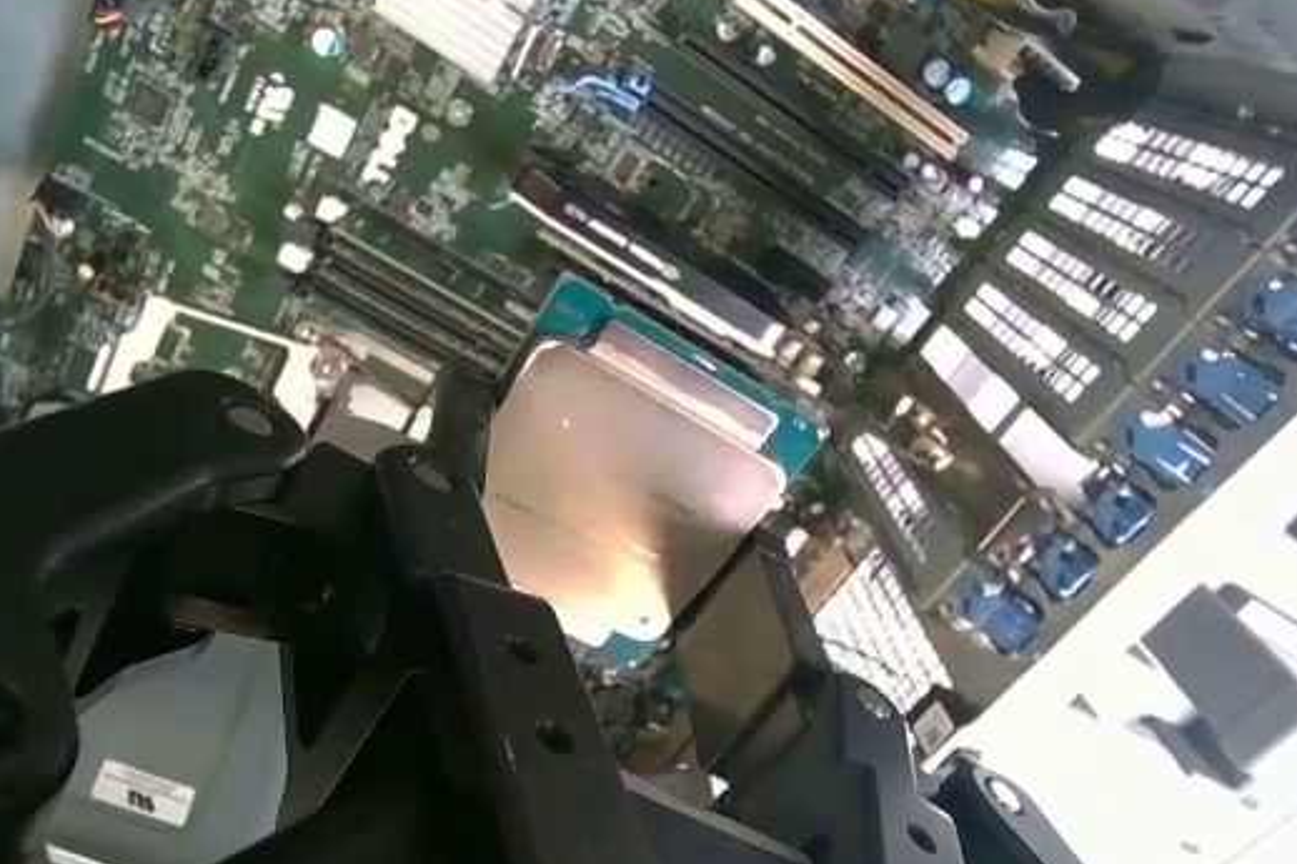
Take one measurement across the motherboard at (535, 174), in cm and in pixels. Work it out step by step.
Real size ~ 32.2 cm
Edges: (53, 174), (1025, 174)
Apparent size = 1025 - 53 = 972 px
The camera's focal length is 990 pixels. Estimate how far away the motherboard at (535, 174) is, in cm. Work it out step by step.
Depth = focal length * real size / apparent size = 990 * 32.2 / 972 = 32.8 cm
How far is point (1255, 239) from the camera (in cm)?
23.9
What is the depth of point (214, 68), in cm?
30.4
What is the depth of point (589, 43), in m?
0.31
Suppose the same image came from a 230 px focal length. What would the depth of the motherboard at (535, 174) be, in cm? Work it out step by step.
Depth = focal length * real size / apparent size = 230 * 32.2 / 972 = 7.6 cm
